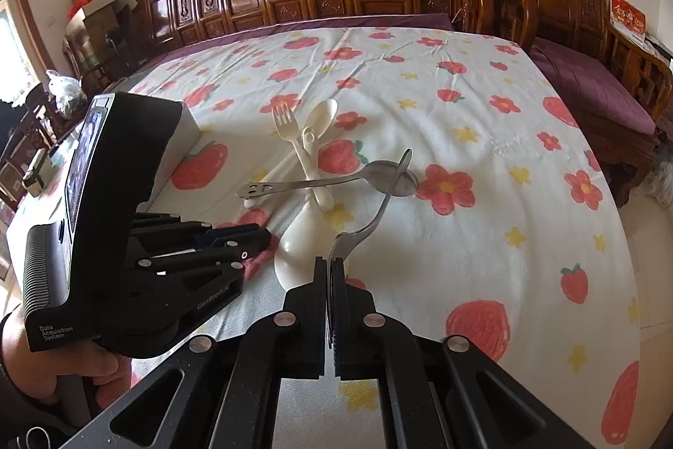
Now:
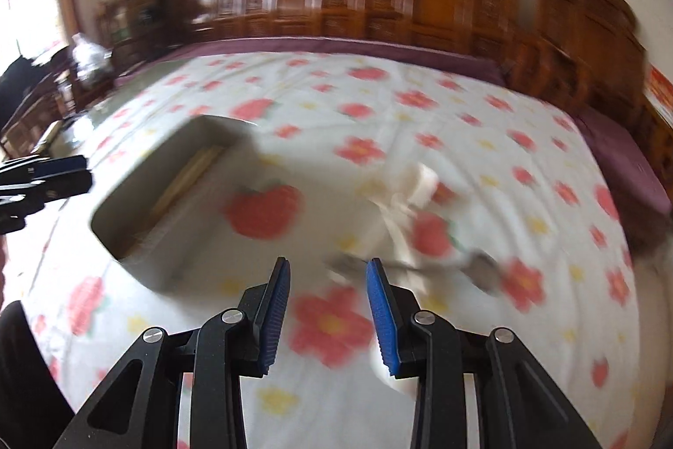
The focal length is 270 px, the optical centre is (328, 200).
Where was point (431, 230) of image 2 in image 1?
[340, 153]
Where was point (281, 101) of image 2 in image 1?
[221, 82]
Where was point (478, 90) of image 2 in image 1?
[410, 35]
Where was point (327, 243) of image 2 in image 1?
[244, 179]
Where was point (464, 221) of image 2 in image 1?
[374, 139]
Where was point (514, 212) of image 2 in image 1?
[433, 125]
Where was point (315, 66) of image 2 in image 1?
[256, 48]
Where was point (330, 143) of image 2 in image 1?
[258, 105]
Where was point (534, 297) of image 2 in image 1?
[460, 199]
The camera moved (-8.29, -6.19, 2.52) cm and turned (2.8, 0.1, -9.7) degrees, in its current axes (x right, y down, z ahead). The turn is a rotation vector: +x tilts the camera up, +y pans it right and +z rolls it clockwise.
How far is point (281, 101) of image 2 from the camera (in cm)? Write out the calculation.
In image 1: (221, 82)
Lens distortion: too large to triangulate
Estimated depth ≈ 43.6 cm
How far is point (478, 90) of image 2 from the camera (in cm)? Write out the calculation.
In image 1: (410, 35)
Lens distortion: too large to triangulate
Estimated depth ≈ 46.0 cm
